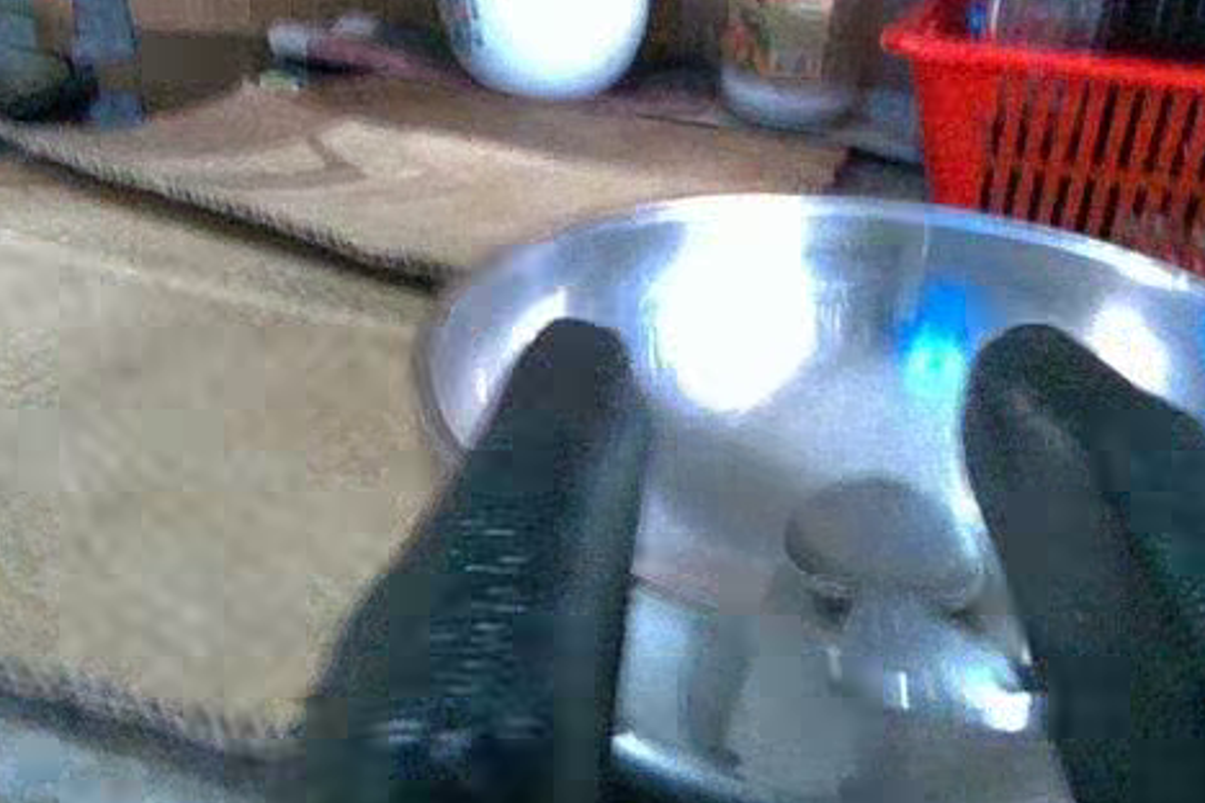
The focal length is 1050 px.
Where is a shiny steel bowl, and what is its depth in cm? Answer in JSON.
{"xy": [807, 335], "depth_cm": 20.7}
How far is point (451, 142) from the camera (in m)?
0.429
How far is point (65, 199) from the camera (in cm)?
34.8
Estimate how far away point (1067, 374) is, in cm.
9.1
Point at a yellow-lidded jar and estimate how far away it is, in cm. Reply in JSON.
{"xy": [802, 27], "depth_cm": 51.6}
